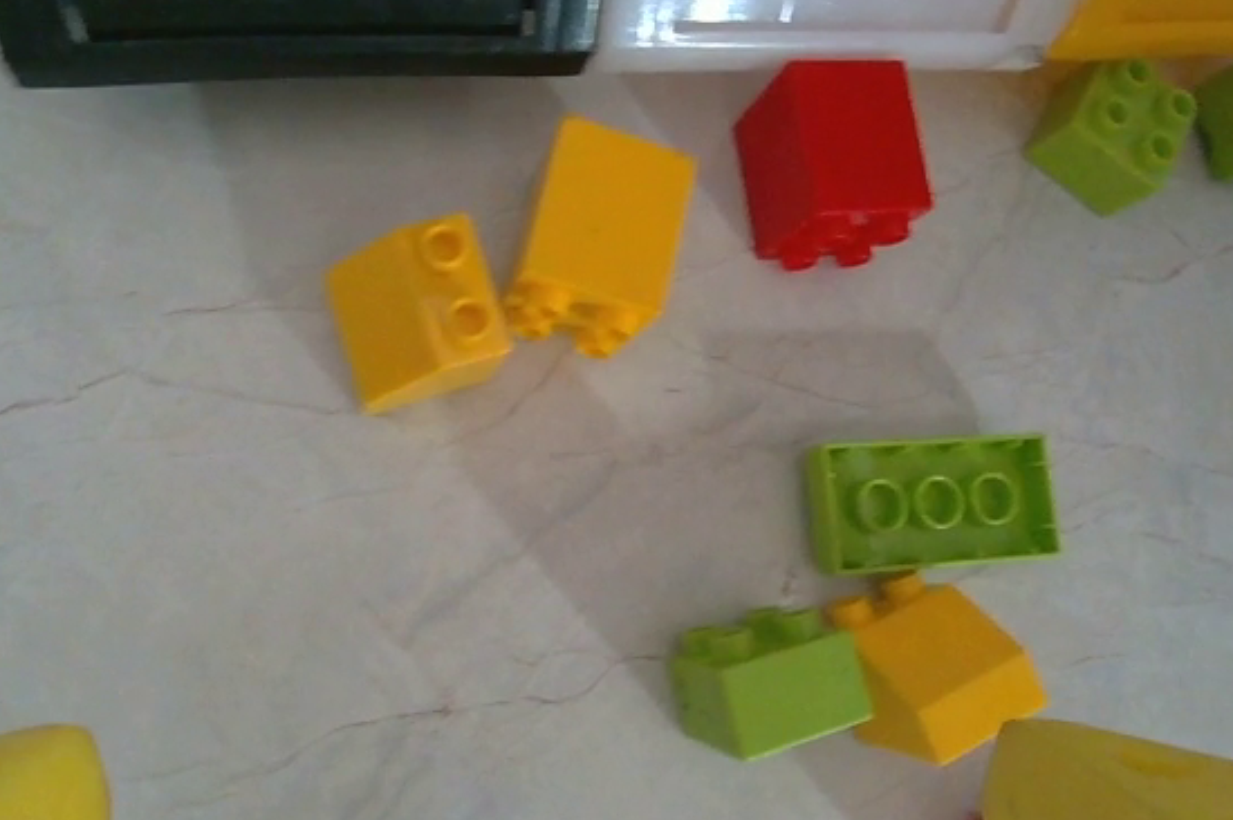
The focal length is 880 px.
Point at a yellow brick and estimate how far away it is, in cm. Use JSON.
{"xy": [597, 267], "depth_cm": 18.6}
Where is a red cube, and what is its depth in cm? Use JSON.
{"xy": [830, 148], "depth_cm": 20.4}
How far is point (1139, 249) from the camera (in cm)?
25.8
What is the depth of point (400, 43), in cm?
18.4
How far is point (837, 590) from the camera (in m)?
0.22
